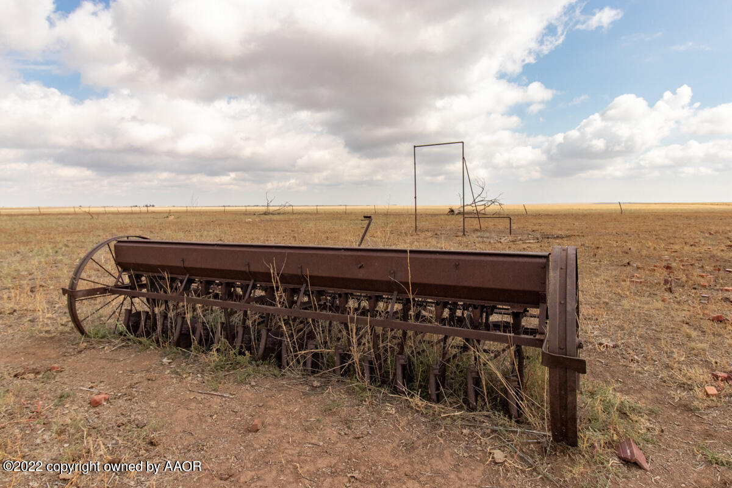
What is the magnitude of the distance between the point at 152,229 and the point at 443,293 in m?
24.9

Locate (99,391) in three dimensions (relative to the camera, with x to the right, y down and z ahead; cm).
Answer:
(-249, 137, 388)

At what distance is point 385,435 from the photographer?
3188 mm

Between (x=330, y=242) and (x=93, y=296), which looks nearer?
(x=93, y=296)

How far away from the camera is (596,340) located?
5469 millimetres

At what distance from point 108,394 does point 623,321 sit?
6.60 metres

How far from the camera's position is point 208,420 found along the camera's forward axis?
338 centimetres

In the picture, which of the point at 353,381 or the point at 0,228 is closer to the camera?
the point at 353,381

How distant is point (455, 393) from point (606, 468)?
127 cm

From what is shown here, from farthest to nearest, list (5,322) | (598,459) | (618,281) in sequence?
(618,281)
(5,322)
(598,459)

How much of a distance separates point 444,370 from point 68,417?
3.22m

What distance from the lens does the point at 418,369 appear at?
4.01m

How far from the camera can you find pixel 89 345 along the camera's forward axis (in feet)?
16.7

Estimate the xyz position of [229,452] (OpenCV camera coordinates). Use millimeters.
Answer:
(-980, 1495, 2982)

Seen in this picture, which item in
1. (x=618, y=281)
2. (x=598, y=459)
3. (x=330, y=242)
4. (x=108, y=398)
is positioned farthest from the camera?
(x=330, y=242)

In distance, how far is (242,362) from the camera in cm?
438

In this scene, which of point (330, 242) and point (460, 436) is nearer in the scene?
point (460, 436)

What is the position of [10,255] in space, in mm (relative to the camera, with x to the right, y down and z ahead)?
(-11721, 392, 13750)

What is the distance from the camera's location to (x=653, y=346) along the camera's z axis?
518 centimetres

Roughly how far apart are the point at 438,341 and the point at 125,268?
4.29 m

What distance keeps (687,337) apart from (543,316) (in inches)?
146

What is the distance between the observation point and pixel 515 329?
3.62 metres

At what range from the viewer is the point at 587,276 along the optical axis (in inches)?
370
